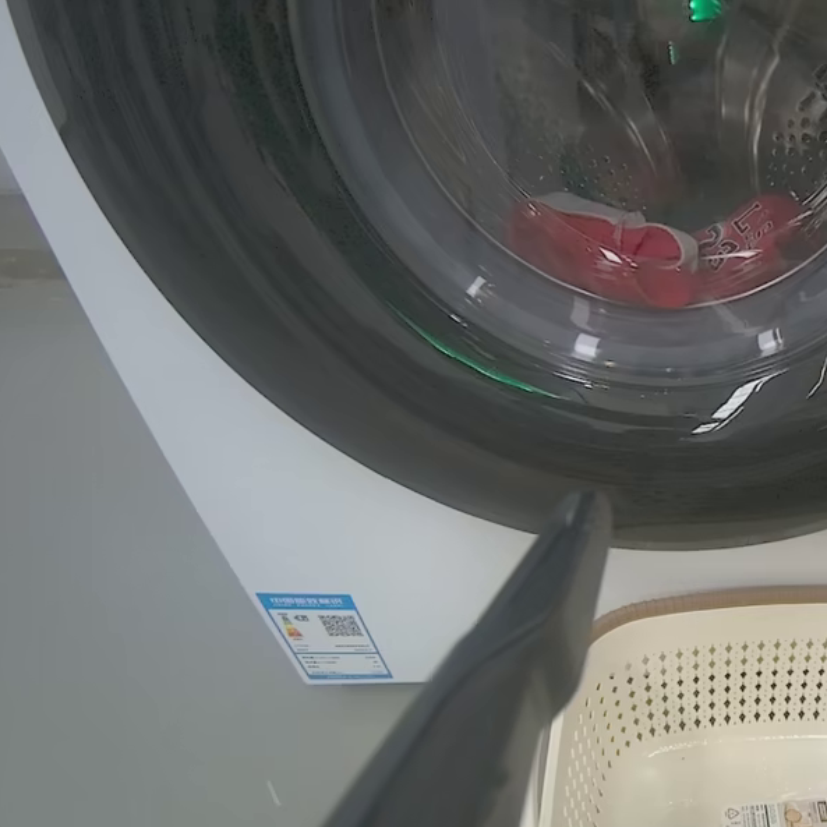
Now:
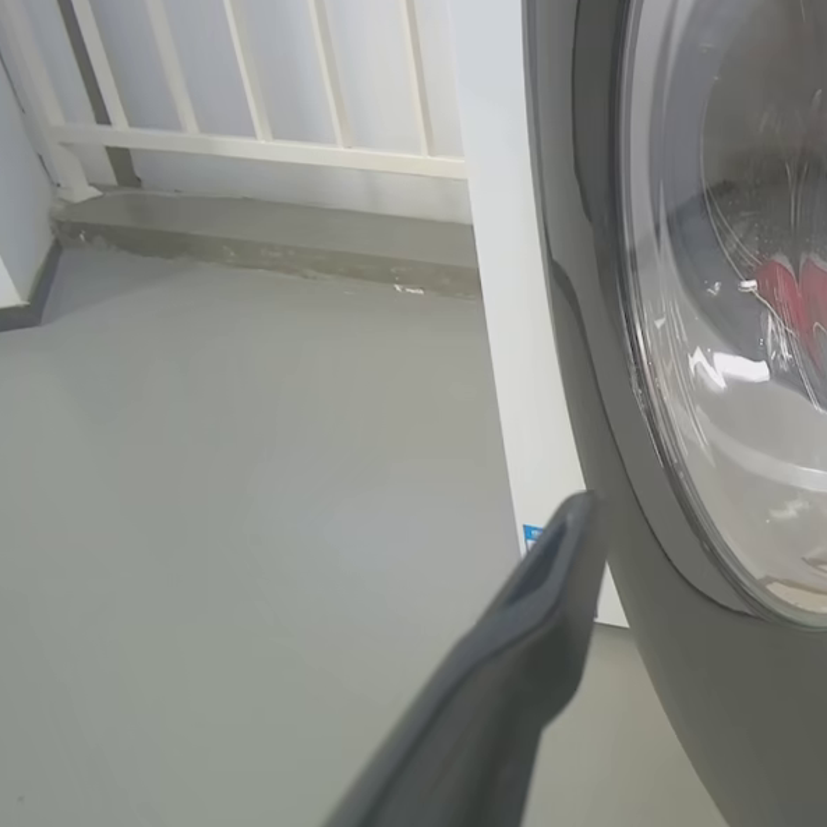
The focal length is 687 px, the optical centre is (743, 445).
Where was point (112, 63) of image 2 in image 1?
out of view
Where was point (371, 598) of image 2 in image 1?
[89, 709]
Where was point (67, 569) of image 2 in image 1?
out of view
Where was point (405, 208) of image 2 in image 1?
hidden
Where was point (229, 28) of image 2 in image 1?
out of view
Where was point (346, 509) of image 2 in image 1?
[47, 594]
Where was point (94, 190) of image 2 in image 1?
out of view
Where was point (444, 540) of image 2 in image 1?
[184, 608]
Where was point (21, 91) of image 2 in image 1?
out of view
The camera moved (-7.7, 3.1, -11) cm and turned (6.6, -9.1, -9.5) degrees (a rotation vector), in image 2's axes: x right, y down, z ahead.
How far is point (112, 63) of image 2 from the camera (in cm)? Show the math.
In image 1: out of view, so can't triangulate
Depth by eye ≈ 112.3 cm
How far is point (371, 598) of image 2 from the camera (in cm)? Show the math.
In image 1: (89, 709)
Lens distortion: too large to triangulate
Depth by eye ≈ 63.2 cm
